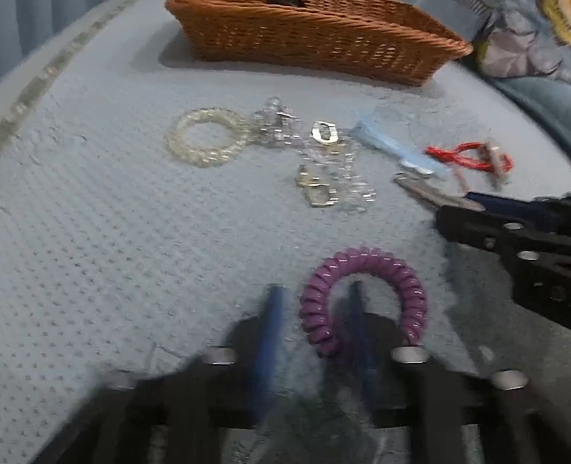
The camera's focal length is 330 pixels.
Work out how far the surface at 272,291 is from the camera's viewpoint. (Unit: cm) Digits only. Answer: 12.4
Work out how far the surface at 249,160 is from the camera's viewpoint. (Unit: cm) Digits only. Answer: 17.9
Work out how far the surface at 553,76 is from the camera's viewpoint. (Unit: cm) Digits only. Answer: 34.9
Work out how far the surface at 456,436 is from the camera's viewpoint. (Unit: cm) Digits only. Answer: 5.0
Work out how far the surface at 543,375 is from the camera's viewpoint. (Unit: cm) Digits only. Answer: 10.9
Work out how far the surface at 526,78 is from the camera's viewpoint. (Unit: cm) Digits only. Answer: 36.4
